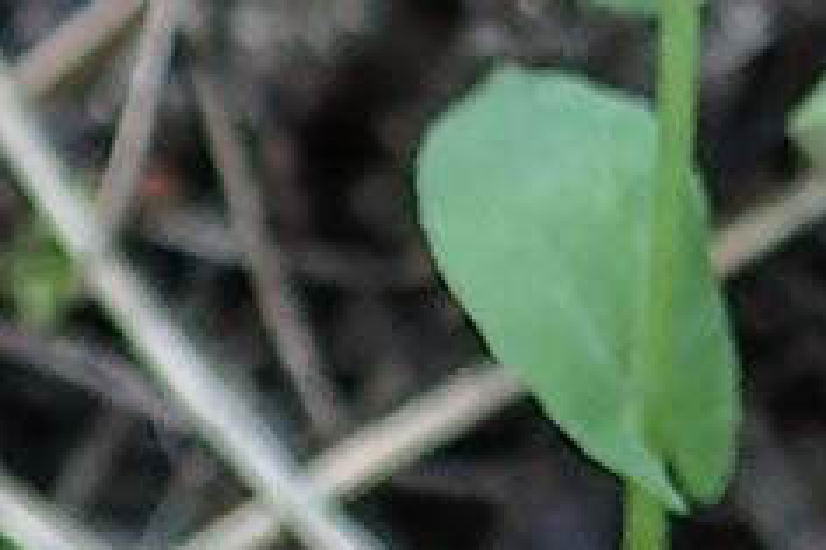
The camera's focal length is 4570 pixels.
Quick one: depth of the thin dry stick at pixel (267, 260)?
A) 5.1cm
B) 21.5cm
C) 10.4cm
B
